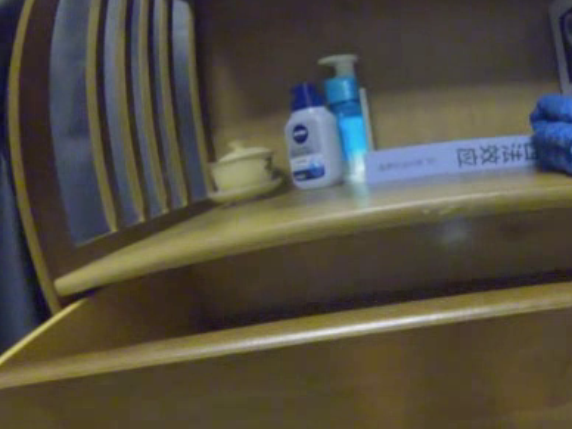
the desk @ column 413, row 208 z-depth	26.2 cm.
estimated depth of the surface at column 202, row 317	47.2 cm.
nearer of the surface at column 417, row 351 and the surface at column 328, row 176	The surface at column 417, row 351.
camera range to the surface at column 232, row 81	63.5 cm.
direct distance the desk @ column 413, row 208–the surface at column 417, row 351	15.4 cm.
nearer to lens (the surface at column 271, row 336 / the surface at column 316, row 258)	The surface at column 271, row 336.
